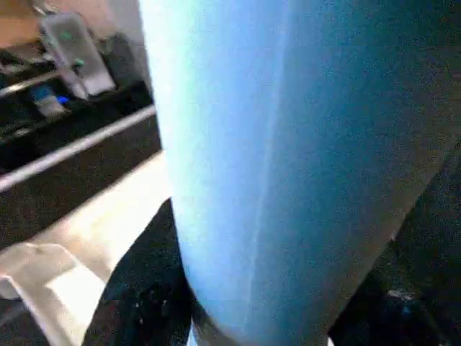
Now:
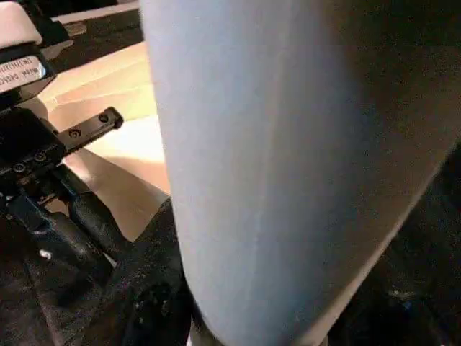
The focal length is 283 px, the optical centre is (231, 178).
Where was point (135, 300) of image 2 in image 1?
on the gripper
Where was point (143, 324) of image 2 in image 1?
on the gripper
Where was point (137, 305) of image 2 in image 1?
on the gripper
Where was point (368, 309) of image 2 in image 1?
on the gripper
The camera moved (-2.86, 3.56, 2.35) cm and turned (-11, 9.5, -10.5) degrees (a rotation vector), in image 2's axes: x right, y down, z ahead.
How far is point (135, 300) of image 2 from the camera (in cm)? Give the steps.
Match in image 1: it moves with the camera, so can't triangulate
Depth by eye ≈ 6.4 cm
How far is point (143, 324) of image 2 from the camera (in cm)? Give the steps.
Match in image 1: it moves with the camera, so can't triangulate
Depth by eye ≈ 6.3 cm
